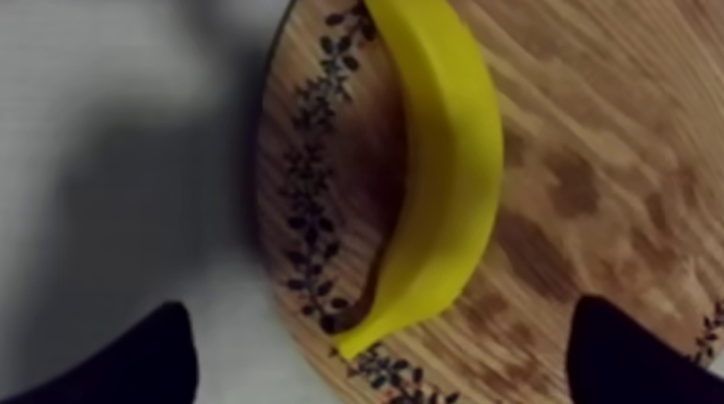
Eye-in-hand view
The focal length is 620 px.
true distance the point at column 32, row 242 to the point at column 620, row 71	26.5 cm
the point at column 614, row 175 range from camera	27.3 cm
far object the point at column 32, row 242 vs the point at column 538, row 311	The point at column 538, row 311
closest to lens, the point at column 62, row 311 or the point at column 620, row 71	The point at column 62, row 311
